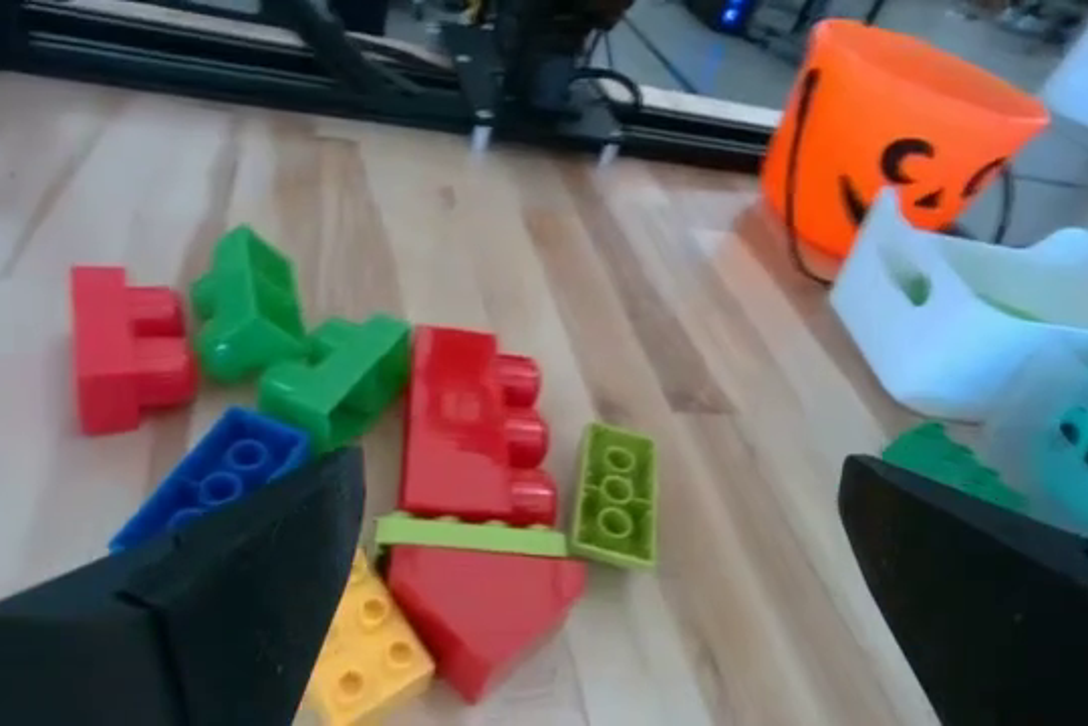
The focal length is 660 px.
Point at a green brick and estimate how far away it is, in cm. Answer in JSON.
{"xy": [613, 523], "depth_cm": 25.5}
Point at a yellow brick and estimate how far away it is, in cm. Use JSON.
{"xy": [371, 674], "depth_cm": 18.9}
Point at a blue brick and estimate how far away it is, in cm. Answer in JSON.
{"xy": [250, 450], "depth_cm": 23.5}
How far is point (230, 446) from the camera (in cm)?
23.7
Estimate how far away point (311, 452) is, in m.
0.25
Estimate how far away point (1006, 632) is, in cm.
7.4
